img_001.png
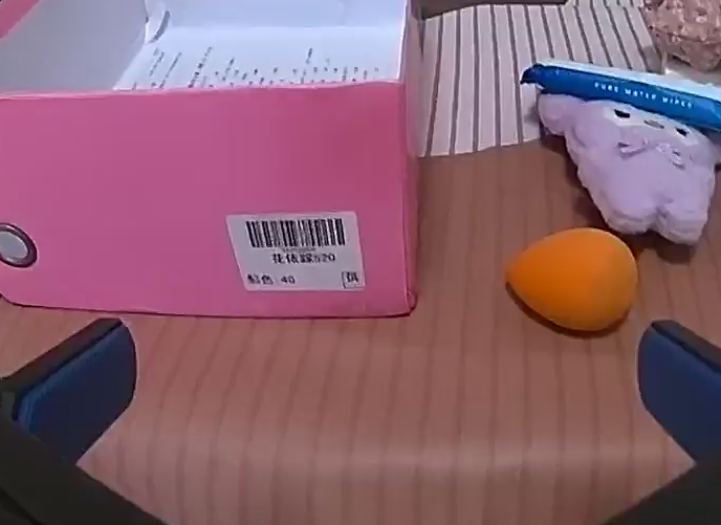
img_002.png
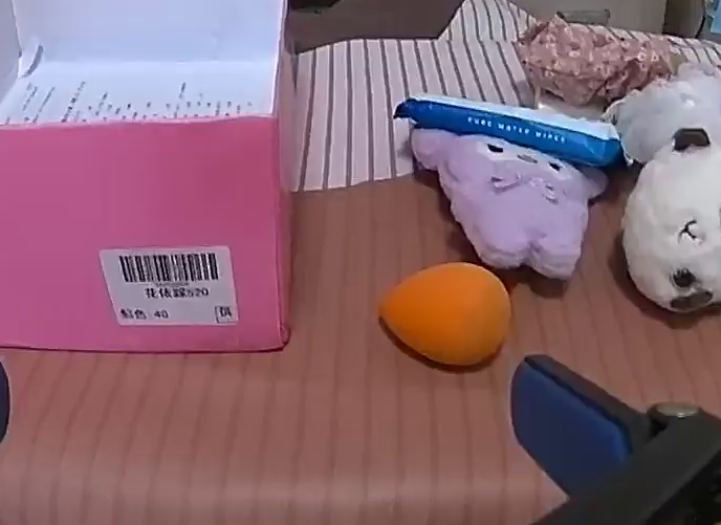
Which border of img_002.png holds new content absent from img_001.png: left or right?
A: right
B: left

A: right

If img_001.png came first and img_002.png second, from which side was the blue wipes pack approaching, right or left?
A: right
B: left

A: right

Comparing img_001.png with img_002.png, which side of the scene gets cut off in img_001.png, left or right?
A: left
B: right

B: right

